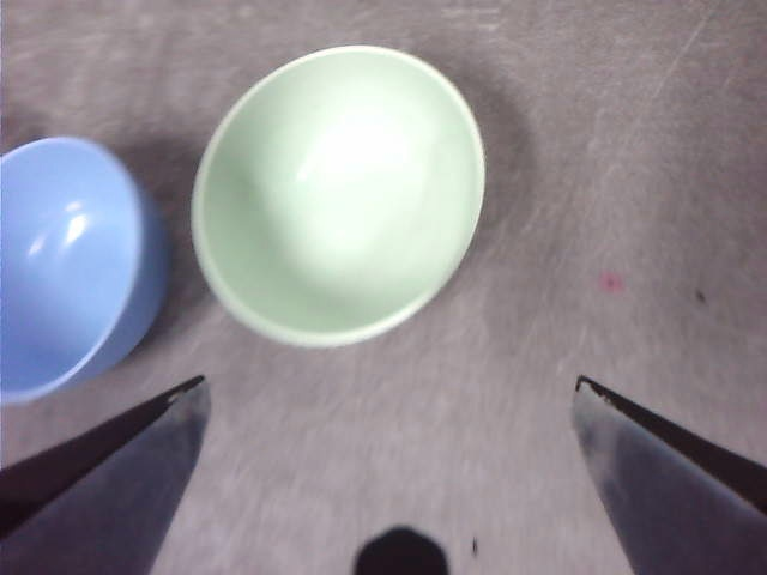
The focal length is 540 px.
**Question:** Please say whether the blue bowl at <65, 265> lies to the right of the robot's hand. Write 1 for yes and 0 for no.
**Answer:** 0

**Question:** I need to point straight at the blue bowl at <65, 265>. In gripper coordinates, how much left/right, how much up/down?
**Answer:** 0.200m left and 0.036m down

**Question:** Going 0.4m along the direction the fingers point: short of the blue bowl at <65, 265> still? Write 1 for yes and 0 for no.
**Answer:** 0

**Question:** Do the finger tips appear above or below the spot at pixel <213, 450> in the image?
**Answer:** above

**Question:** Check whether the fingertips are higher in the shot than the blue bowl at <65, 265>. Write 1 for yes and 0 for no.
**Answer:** 0

